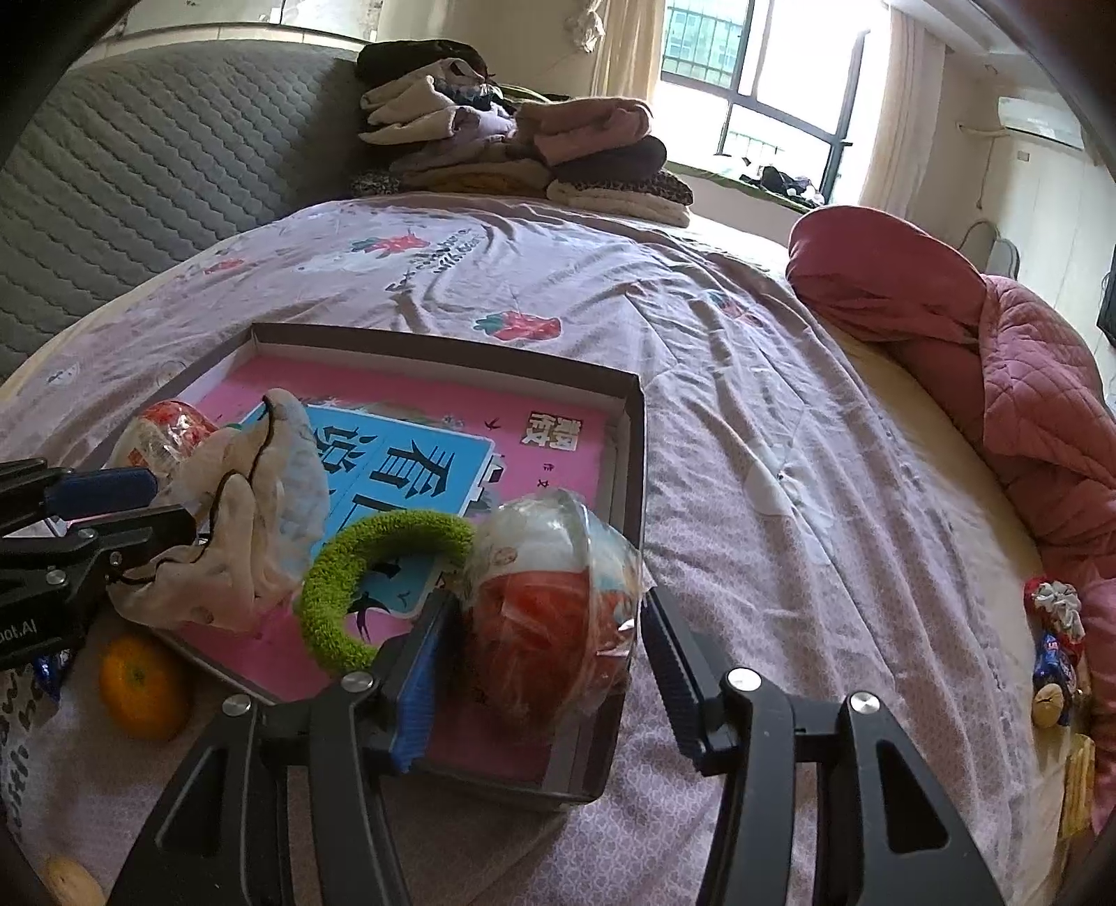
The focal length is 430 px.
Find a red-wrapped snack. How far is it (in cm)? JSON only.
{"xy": [552, 580], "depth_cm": 10.0}
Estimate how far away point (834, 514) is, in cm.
22.6
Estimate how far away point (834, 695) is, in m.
0.134
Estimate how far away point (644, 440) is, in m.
0.199
